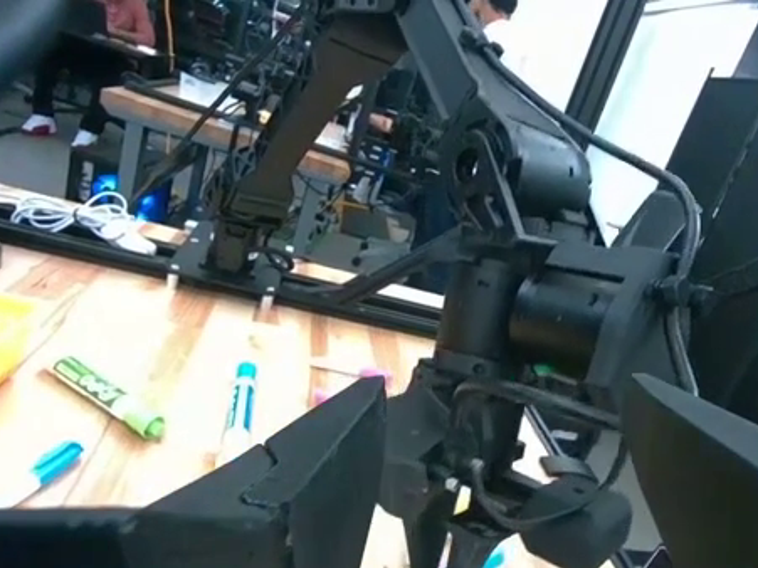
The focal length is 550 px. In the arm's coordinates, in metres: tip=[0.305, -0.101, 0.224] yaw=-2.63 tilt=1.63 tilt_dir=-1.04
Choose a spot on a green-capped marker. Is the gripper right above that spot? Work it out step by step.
Green-capped marker: pixel (100, 392)
Spot straight below the gripper: below the picture
Offset right in the picture ≈ -0.231 m
Offset up in the picture ≈ 0.269 m
Picture right, in the arm's axes = (cos(yaw), sin(yaw)) = (cos(-2.63), sin(-2.63)) = (-0.872, -0.490)
Picture up, in the arm's axes = (-sin(yaw), cos(yaw)) = (0.490, -0.872)
Move = offset right × picture right + offset up × picture up = -0.231 × (-0.872, -0.490) + 0.269 × (0.490, -0.872) = (0.333, -0.121) m
Goal = tip + move = (0.305, -0.101) + (0.333, -0.121) = (0.638, -0.222) m
Distance to move = √(0.333² + (-0.121)²) = 0.354 m
Lined up (within 0.02 m)? 0.354 ≥ 0.02, so no
